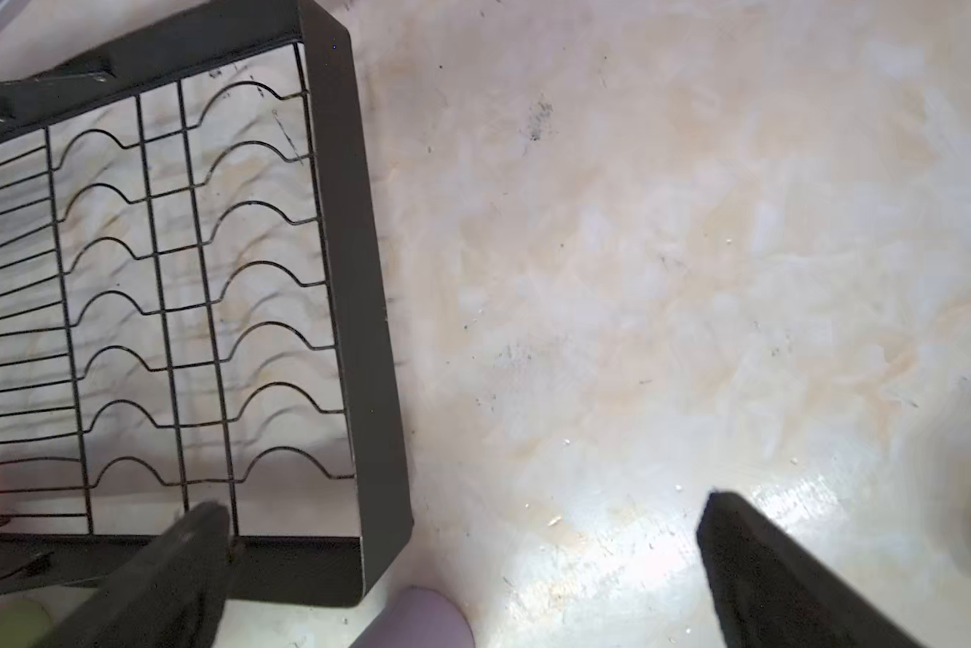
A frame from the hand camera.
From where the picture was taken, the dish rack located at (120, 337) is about thirty-five centimetres away.
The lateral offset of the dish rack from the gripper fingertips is twenty-four centimetres left.
